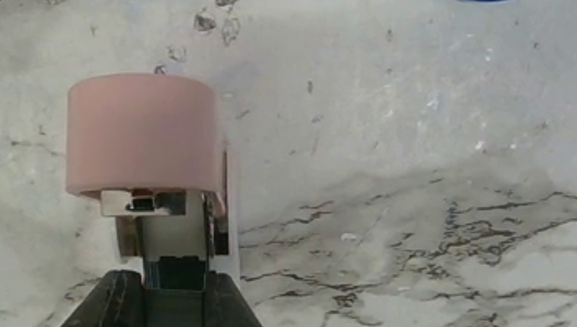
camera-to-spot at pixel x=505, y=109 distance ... 17.0 cm
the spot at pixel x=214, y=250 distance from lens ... 15.4 cm
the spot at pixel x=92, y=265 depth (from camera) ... 17.7 cm
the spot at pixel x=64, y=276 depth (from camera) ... 17.7 cm
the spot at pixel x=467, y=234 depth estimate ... 18.1 cm
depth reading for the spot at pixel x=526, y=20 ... 16.3 cm
